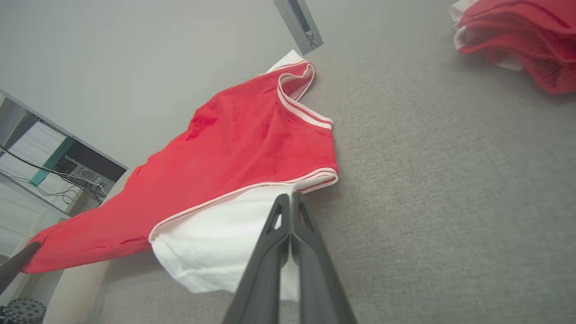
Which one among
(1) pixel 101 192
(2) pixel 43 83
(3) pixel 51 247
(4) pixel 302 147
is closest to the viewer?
(4) pixel 302 147

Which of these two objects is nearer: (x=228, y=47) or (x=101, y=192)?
(x=228, y=47)

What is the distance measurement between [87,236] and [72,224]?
3.02 inches

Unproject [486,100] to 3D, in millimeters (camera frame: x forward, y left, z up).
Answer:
(165, -154, 61)

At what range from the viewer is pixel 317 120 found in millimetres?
238

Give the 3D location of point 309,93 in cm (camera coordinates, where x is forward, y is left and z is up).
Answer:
(30.0, -3.1, 11.6)

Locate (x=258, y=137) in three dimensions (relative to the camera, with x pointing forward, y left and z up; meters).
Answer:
(0.263, 0.033, 0.050)

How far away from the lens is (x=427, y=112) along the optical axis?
186 mm

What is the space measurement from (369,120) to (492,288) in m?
0.156

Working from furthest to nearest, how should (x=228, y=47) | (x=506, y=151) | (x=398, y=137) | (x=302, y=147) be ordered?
1. (x=228, y=47)
2. (x=302, y=147)
3. (x=398, y=137)
4. (x=506, y=151)

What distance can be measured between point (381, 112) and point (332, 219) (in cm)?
11.4

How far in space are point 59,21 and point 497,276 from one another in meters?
1.046

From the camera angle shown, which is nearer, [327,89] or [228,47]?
[327,89]

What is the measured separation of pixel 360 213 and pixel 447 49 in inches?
7.51

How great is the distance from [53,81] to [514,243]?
1185 mm

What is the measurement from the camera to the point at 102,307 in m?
0.312

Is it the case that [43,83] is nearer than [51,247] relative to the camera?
No

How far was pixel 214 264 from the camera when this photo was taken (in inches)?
5.55

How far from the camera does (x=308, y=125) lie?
0.792 feet

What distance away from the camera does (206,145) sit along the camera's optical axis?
0.356m

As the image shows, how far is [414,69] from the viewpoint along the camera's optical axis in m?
0.222

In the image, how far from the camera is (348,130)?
0.221 meters

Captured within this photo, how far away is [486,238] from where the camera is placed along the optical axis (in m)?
0.128
